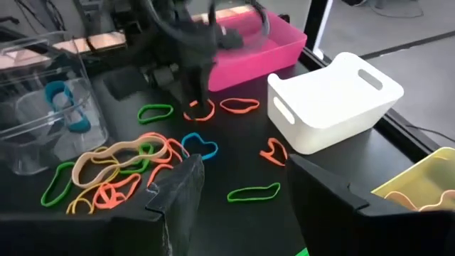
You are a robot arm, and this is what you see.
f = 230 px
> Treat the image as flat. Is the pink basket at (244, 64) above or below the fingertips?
Above.
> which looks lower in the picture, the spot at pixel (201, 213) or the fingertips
The spot at pixel (201, 213).
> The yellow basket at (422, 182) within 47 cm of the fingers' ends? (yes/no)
Yes.
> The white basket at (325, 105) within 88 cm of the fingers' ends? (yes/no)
Yes.
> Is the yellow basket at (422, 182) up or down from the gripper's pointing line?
Down.
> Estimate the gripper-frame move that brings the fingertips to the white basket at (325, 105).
Right by 18.5 cm / down by 6.6 cm / forward by 34.6 cm.
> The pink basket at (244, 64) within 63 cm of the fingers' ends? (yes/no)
Yes.
